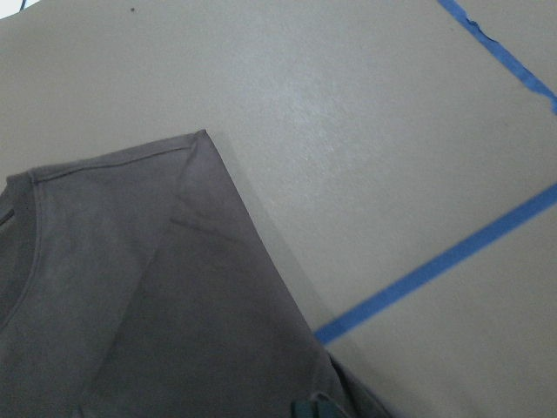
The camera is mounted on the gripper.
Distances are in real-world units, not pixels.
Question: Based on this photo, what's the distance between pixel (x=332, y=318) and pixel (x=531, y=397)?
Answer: roughly 11.2cm

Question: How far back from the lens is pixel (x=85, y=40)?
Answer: roughly 36.9cm

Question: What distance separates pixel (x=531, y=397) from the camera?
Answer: roughly 21.4cm

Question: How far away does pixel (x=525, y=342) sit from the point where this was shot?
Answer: roughly 22.4cm

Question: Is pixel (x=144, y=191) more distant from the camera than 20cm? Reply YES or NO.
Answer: YES

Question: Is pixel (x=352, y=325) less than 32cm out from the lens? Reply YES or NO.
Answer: YES

